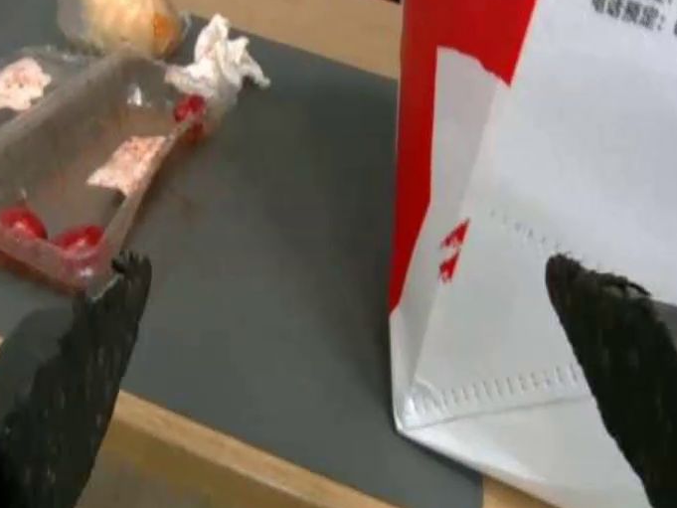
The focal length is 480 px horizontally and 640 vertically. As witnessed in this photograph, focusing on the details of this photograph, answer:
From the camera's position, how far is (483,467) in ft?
0.751

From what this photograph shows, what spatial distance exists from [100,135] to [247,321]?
16.8cm

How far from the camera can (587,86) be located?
16.8 centimetres

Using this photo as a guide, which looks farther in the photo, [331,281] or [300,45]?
[300,45]

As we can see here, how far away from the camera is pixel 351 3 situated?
2.337 feet

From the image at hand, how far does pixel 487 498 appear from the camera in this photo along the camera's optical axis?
0.232m

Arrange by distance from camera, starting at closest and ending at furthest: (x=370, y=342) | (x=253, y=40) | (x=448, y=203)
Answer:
(x=448, y=203) < (x=370, y=342) < (x=253, y=40)

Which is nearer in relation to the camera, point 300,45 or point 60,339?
point 60,339

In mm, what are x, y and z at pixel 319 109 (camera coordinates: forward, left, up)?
(457, 18, 101)

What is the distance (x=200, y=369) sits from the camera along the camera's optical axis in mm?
243

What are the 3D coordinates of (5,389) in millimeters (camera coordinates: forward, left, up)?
(72, 52, -16)

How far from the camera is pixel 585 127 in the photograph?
172mm

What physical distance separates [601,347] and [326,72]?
0.448 meters

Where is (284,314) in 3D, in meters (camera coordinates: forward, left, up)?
(0.280, 0.032, -0.027)

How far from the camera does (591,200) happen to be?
177 millimetres

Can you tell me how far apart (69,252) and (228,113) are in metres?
0.208

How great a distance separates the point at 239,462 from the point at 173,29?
348mm

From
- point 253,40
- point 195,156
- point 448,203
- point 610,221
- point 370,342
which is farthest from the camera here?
point 253,40

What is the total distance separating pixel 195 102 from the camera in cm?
36.4

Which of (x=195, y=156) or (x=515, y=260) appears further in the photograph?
(x=195, y=156)

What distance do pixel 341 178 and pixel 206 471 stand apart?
0.218 metres

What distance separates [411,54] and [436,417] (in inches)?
5.09

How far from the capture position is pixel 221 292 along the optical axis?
0.919 feet
